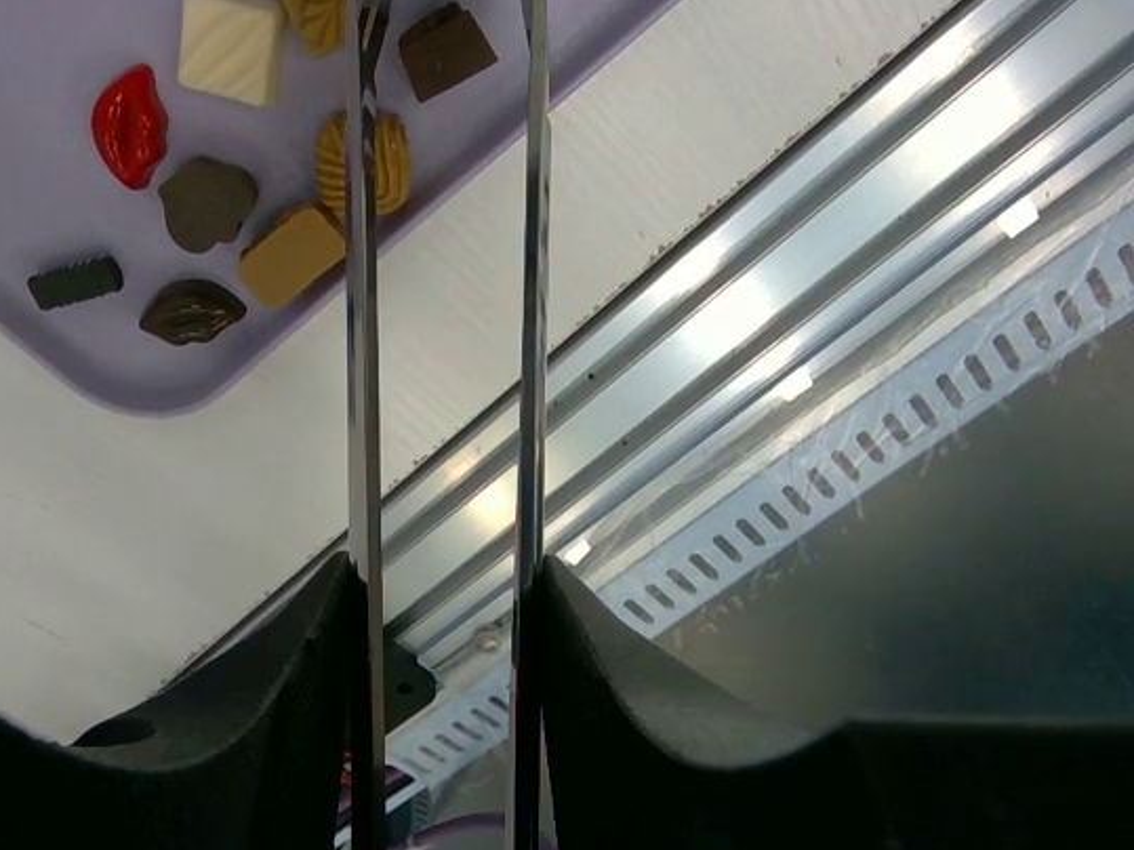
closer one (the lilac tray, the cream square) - the cream square
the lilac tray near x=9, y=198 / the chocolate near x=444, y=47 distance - 0.136 m
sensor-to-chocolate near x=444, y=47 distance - 0.211 m
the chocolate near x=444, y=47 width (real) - 0.022 m
